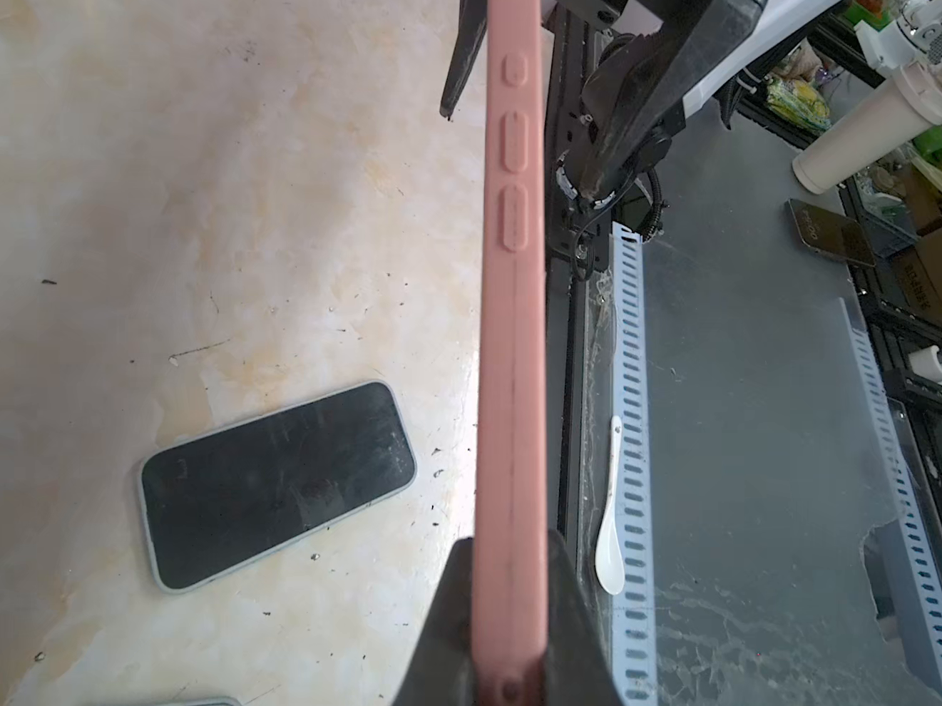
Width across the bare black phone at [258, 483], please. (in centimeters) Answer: 7.3 centimeters
